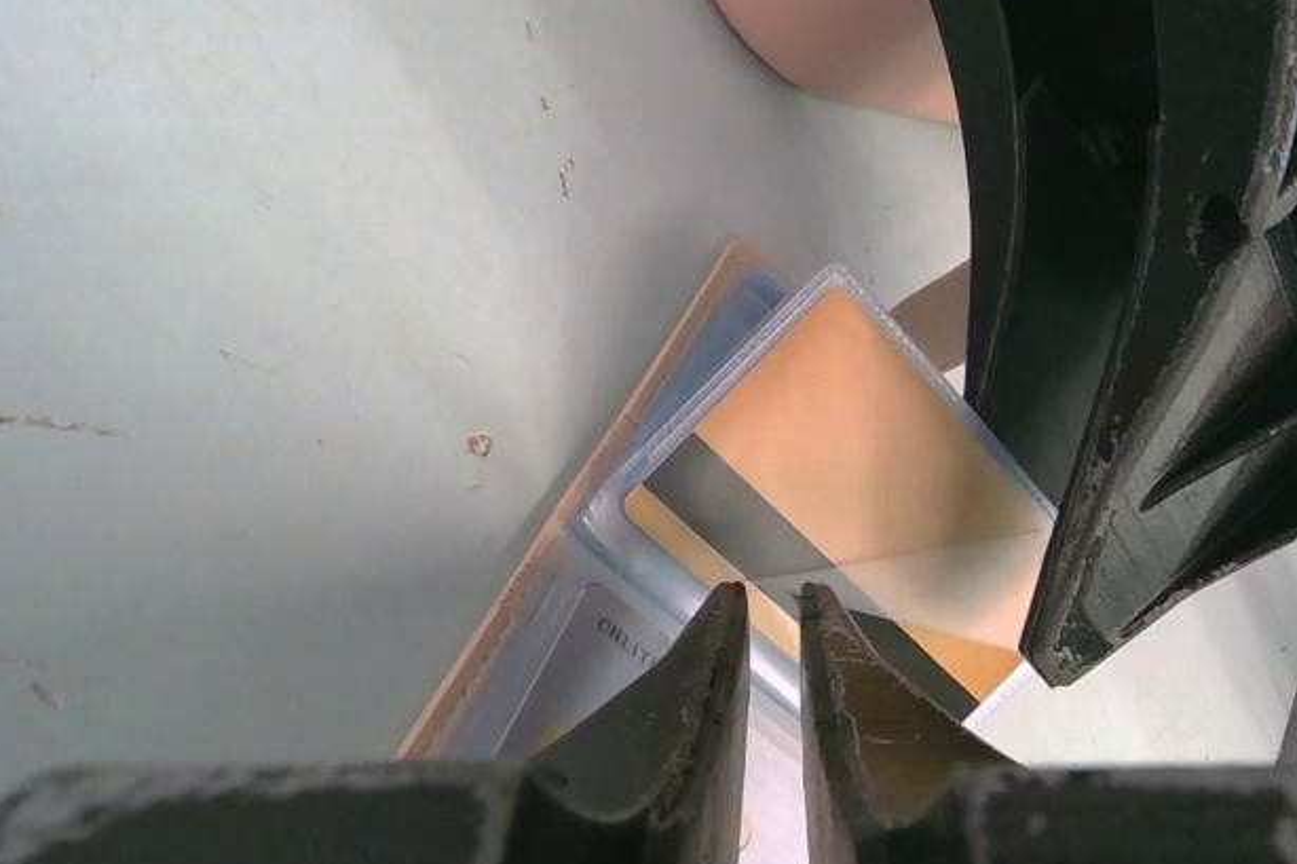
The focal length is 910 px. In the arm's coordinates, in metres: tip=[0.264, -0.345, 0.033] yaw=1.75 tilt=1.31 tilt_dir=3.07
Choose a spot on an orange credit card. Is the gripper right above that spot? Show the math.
Orange credit card: at (841, 436)
Going straight down, the gripper lands at: (673, 624)
Offset right in the picture ~ 0.008 m
Offset up in the picture ~ 0.029 m
Picture right, in the arm's axes = (cos(yaw), sin(yaw)) = (cos(1.75), sin(1.75)) = (-0.178, 0.984)
Picture up, in the arm's axes = (-sin(yaw), cos(yaw)) = (-0.984, -0.178)
Move = offset right * picture right + offset up * picture up = 0.008 * (-0.178, 0.984) + 0.029 * (-0.984, -0.178) = (-0.030, 0.003) m
Target = tip + move = (0.264, -0.345) + (-0.030, 0.003) = (0.234, -0.342) m
Length of the move = sqrt((-0.030)**2 + 0.003**2) = 0.030 m
Lined up (within 0.02 m)? 0.030 >= 0.02, so no
